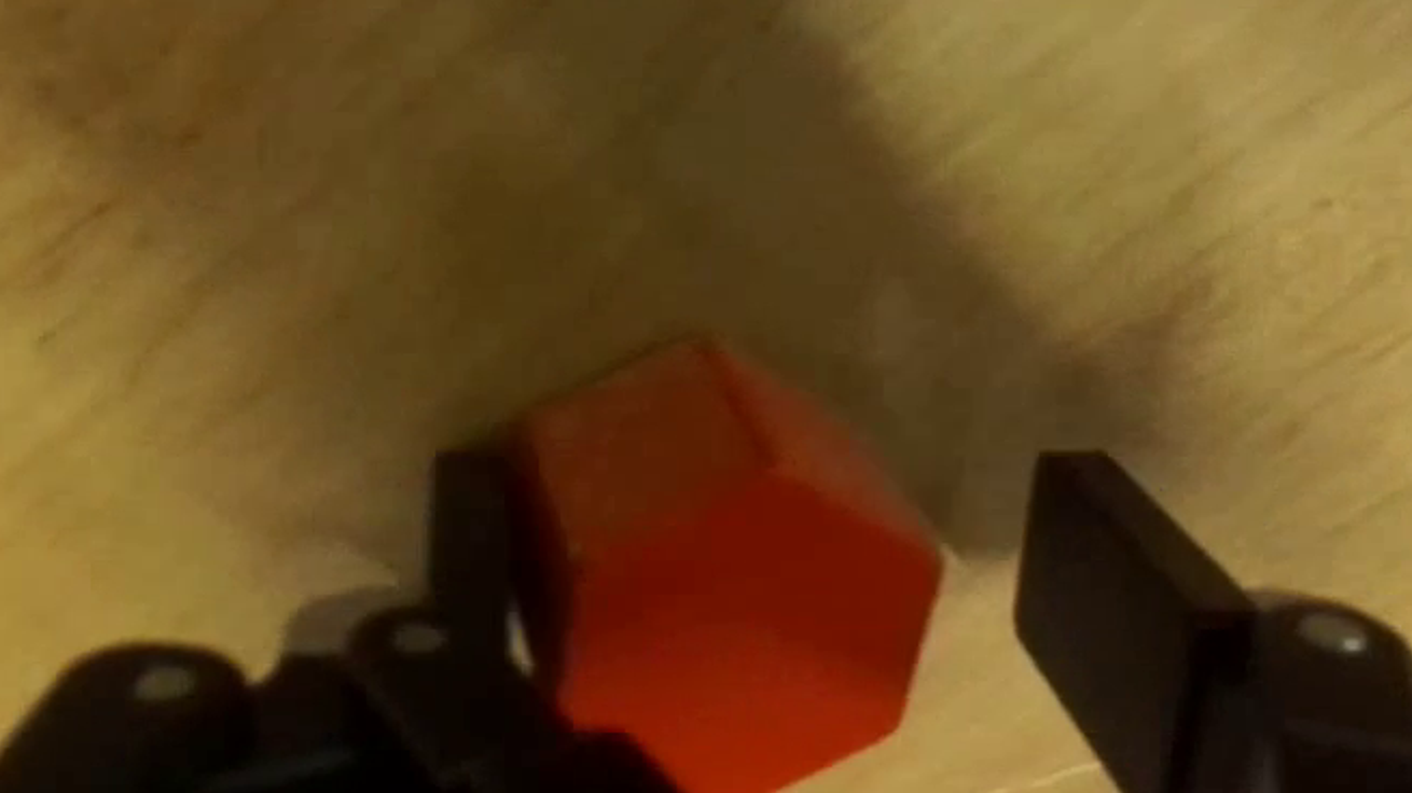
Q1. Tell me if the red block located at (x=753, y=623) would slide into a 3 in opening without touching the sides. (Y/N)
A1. Y

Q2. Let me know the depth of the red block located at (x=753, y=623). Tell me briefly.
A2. 5.4 in, roughly.

